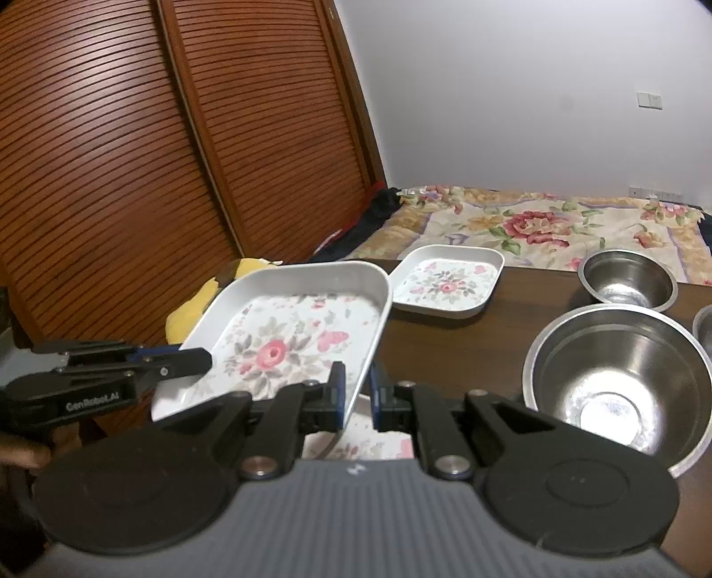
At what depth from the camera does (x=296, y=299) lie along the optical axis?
0.20 m

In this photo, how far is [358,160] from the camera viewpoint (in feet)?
4.23

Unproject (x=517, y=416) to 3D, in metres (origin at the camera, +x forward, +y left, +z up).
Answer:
(0.076, -0.042, -0.033)

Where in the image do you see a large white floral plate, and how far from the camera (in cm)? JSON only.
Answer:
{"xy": [289, 343], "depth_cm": 17.8}

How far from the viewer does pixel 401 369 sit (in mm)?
316

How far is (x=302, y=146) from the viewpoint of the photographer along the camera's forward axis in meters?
1.03

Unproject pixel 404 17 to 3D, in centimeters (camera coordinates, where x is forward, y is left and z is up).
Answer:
(149.0, -28.0, 170.0)

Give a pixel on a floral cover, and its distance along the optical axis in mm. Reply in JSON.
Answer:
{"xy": [548, 227], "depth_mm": 975}

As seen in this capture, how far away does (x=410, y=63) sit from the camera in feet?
5.54

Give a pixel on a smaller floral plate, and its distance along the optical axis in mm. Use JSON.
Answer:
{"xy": [447, 282], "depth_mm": 416}

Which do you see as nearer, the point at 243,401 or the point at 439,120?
the point at 243,401

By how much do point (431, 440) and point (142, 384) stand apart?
0.17m

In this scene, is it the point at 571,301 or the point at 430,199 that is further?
the point at 430,199

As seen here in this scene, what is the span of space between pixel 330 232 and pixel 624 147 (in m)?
1.71

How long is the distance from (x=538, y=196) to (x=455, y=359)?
3.913 feet

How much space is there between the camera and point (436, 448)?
62 mm

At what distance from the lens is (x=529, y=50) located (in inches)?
50.02

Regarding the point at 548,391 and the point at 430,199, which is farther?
the point at 430,199

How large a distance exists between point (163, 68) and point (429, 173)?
1811 mm

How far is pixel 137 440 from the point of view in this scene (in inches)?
2.19
